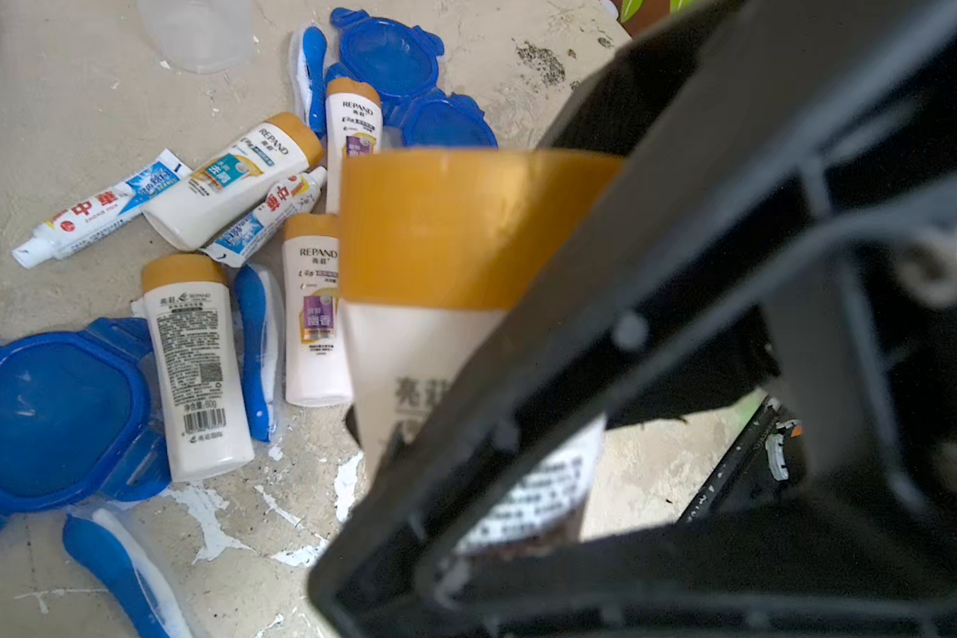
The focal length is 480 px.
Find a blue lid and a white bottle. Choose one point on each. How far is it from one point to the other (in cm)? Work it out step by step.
Blue lid: pixel (51, 409), depth ≈ 24.1 cm
White bottle: pixel (188, 312), depth ≈ 26.4 cm
Offset in the image plane ≈ 7.3 cm
Depth offset = 26.4 - 24.1 = 2.3 cm
Distance = sqrt(offset in the image plane^2 + depth offset^2) = sqrt(7.3^2 + 2.3^2) = 7.7 cm
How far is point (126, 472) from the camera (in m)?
0.240
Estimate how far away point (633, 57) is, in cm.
8.0
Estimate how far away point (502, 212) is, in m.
0.055
